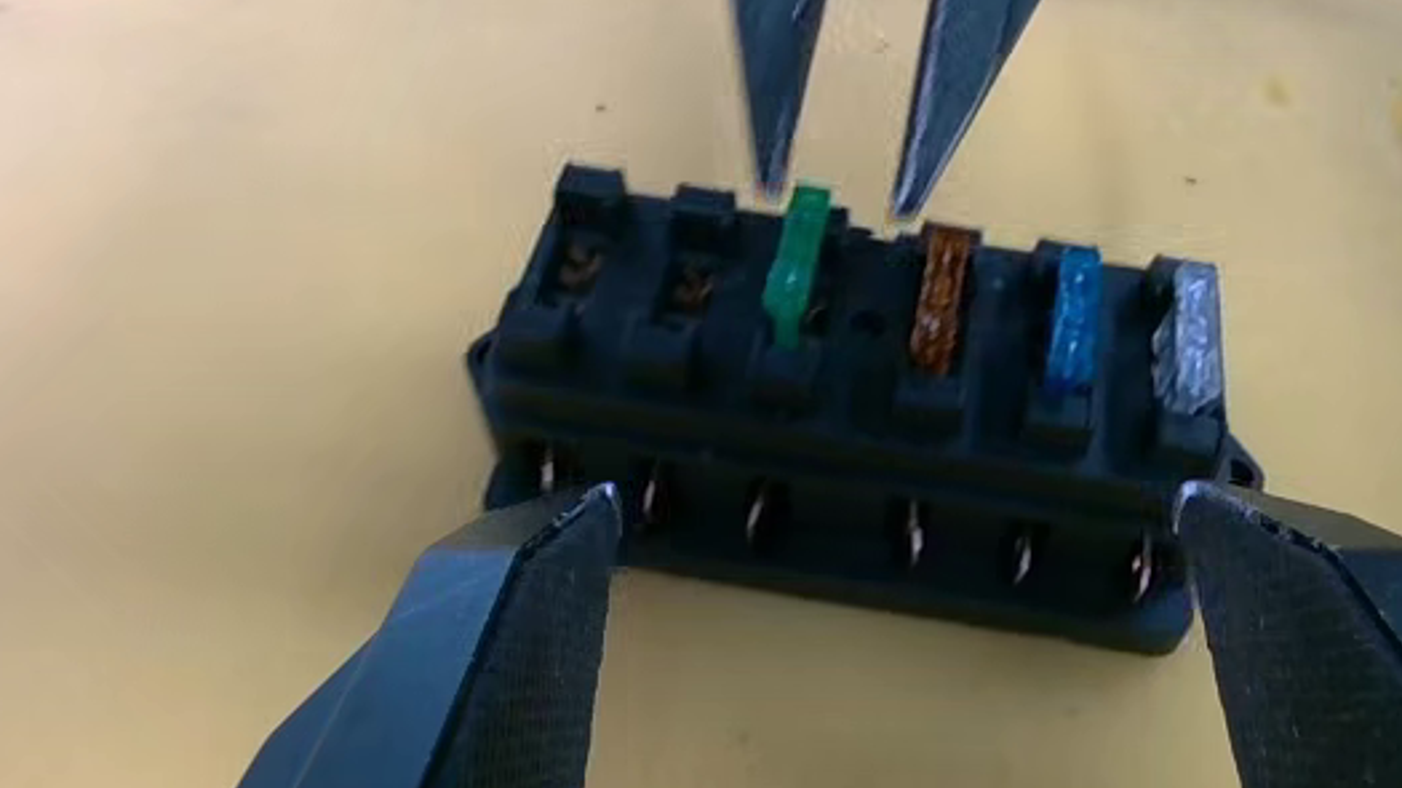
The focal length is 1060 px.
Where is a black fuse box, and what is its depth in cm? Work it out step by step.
Pixel: (826, 466)
Opposite edges: (833, 600), (893, 239)
Size in pixels = √((893 − 833)² + (600 − 239)²) = 366 px
Actual size ≈ 4.8 cm
Depth = focal length × actual size ÷ size in pixels = 1060 × 4.8 ÷ 366 = 13.9 cm
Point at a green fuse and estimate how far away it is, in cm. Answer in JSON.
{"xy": [789, 284], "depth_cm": 12.9}
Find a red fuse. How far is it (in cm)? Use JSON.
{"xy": [949, 244], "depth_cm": 13.4}
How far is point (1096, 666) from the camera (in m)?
0.141
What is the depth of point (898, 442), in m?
0.127
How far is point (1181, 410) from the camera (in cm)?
12.4
